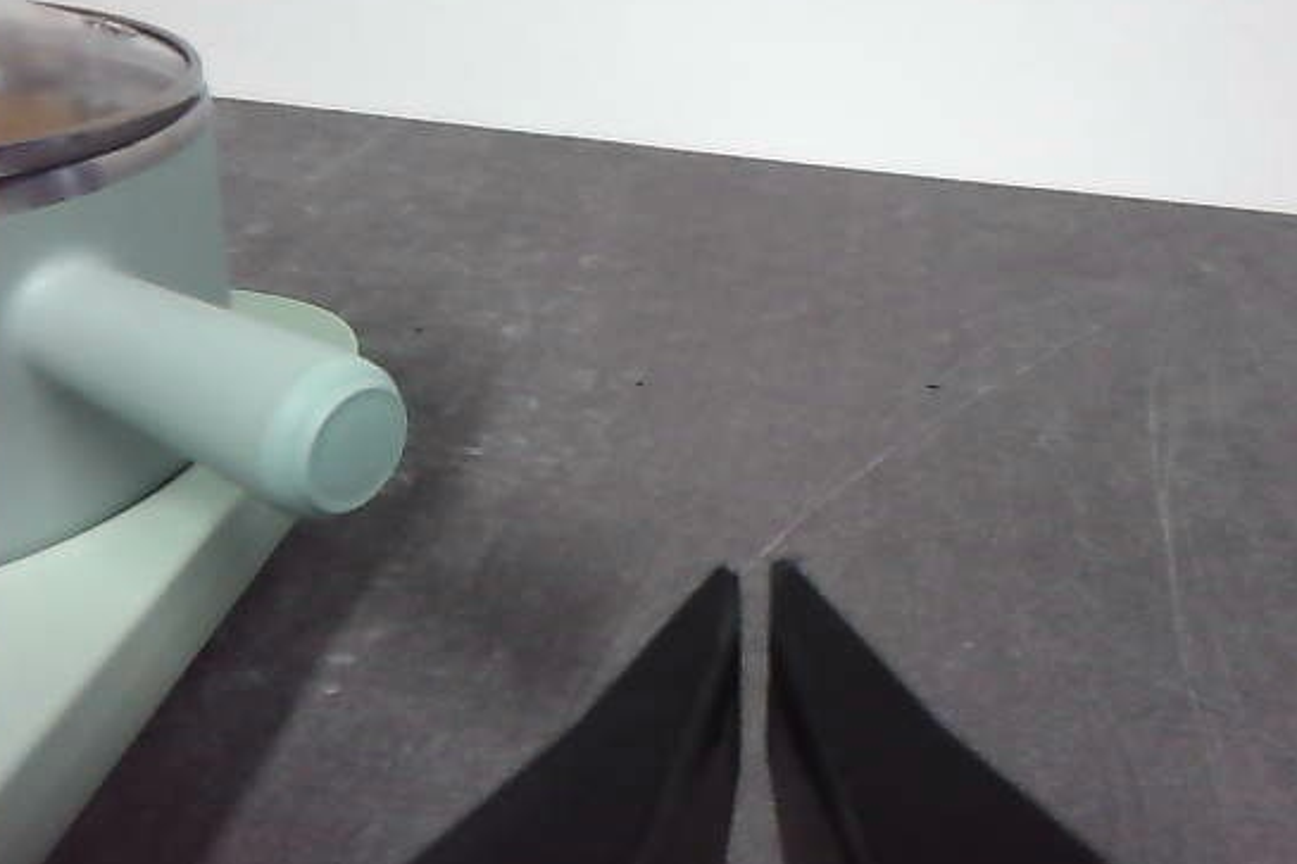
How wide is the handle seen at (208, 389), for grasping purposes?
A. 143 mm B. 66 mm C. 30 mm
C
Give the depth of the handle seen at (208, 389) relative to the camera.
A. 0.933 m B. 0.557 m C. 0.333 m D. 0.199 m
D
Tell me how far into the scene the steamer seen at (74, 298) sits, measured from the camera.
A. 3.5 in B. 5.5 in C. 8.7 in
C
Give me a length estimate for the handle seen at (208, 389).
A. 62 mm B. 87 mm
B
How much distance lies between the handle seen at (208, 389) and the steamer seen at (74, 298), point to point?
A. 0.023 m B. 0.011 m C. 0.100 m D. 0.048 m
D
